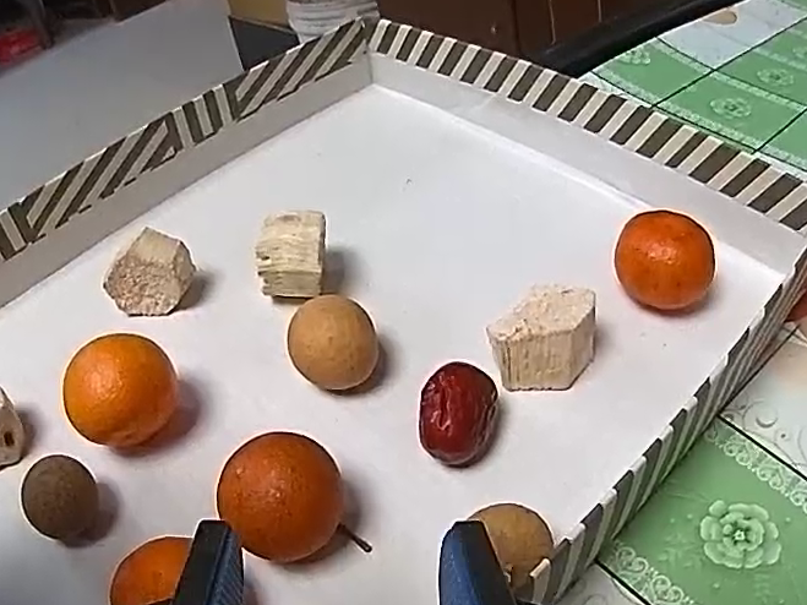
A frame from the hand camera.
Would a 52 mm slot accommodate the tan round fruit located at (332,338) widthwise? yep
Depth of the tan round fruit located at (332,338) from the viewer? 212 mm
which one closer to camera, the small orange located at (121,388) or the tray? the small orange
